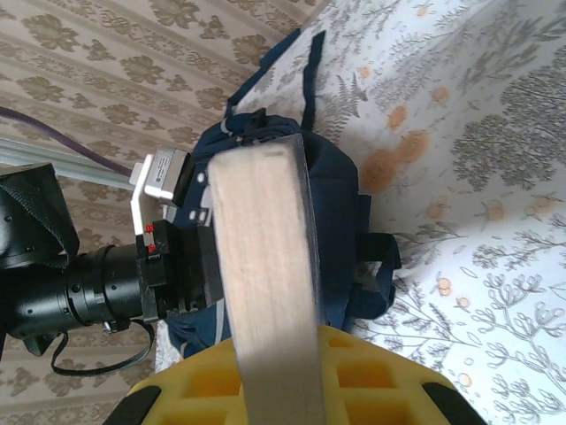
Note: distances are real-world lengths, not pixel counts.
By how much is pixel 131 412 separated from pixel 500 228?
0.870ft

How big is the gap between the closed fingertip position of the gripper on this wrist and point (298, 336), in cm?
4.2

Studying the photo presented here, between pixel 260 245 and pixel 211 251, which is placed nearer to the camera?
pixel 260 245

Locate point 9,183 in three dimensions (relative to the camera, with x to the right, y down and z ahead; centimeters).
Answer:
(-17.4, -1.8, 21.5)

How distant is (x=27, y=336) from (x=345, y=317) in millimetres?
244

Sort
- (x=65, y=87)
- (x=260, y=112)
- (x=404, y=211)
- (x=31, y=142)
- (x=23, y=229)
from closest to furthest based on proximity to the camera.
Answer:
(x=23, y=229), (x=404, y=211), (x=260, y=112), (x=65, y=87), (x=31, y=142)

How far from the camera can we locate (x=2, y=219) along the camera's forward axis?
8.51 inches

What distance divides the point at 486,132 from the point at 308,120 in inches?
9.05

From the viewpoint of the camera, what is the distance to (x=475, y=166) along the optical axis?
0.888 feet

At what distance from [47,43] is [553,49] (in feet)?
2.149

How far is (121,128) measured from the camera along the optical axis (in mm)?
741

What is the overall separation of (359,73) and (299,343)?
1.288 ft

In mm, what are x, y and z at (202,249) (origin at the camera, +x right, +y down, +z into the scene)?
(-61, 27, 254)

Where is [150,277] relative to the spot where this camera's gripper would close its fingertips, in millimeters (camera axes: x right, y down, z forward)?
(-89, 7, 132)

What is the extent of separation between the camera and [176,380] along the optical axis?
0.065 metres

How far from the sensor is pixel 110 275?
0.247 metres

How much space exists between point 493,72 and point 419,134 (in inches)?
2.87

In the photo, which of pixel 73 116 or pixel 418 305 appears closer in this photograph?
pixel 418 305

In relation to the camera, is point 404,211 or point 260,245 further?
point 404,211

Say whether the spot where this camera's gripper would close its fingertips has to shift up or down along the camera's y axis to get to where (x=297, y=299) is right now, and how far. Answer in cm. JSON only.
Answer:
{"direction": "up", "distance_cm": 2.2}

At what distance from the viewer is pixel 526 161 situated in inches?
9.54

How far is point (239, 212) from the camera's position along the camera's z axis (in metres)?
0.052

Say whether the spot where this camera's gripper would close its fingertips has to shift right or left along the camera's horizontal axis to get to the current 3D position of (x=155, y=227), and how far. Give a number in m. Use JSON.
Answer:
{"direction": "left", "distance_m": 0.090}

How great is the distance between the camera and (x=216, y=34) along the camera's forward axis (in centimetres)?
54.7

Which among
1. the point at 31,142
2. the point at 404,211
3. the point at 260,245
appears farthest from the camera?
the point at 31,142

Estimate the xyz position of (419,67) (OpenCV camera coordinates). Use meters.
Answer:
(0.129, -0.139, 0.330)

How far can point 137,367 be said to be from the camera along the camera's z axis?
2.520ft
